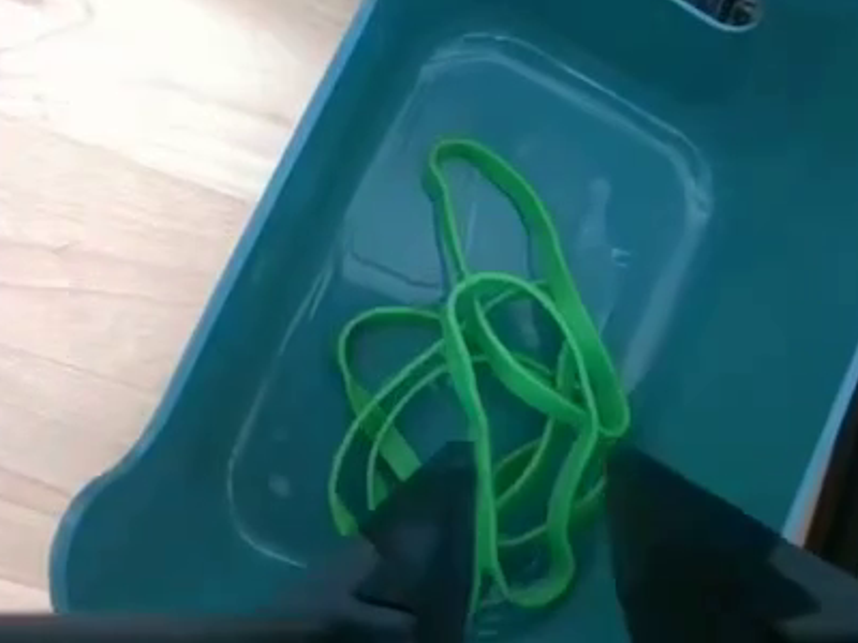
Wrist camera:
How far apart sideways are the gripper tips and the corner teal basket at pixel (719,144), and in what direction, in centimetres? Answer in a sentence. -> The side offset from the fingertips to the corner teal basket at pixel (719,144) works out to 4.4 cm right.
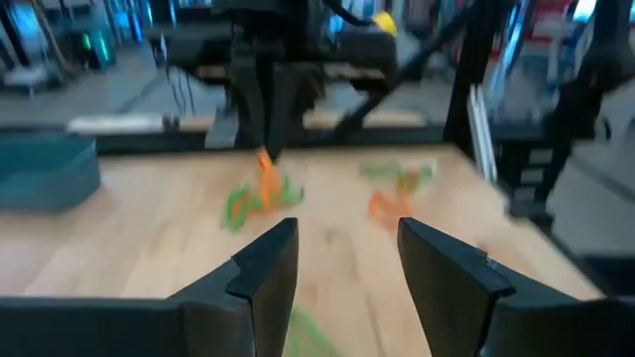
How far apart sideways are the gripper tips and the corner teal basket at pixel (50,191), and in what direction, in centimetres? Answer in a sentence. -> The side offset from the fingertips to the corner teal basket at pixel (50,191) works out to 34.2 cm left.
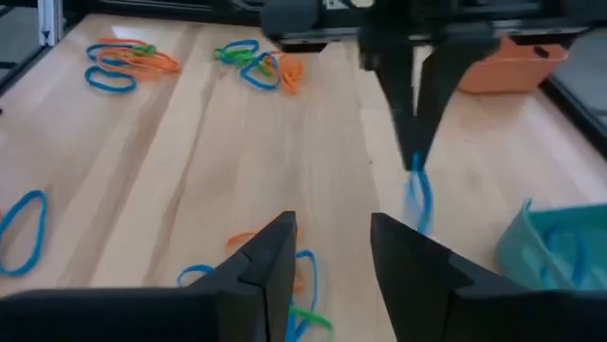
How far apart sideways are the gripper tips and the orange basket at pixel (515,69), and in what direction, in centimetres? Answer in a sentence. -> The side offset from the fingertips to the orange basket at pixel (515,69) works out to 27.6 cm right.
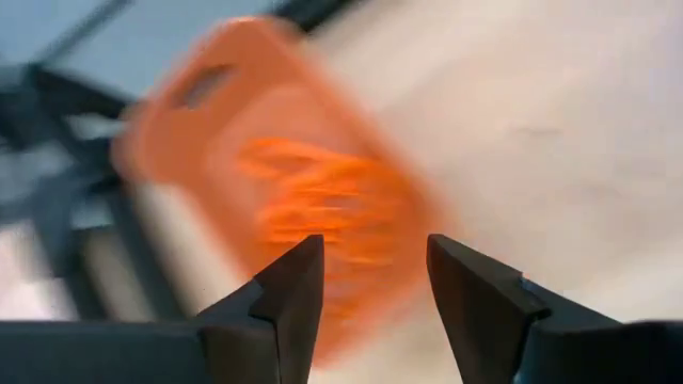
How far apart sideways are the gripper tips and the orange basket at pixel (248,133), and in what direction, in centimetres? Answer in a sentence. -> The side offset from the fingertips to the orange basket at pixel (248,133) works out to 7.1 cm left.
